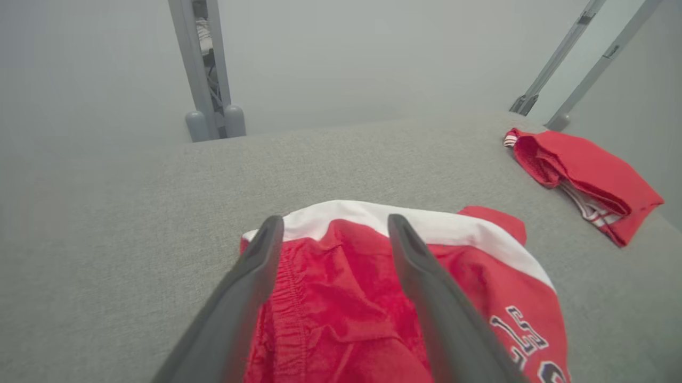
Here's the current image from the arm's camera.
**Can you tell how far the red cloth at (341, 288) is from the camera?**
16.1 cm from the camera.

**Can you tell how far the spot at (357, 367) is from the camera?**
13.7 cm from the camera.

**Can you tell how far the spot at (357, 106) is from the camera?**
68.5 cm from the camera.

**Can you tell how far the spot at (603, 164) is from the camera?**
34.5 cm from the camera.

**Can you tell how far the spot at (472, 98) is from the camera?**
81.0 cm from the camera.

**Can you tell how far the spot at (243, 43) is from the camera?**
47.9 cm from the camera.

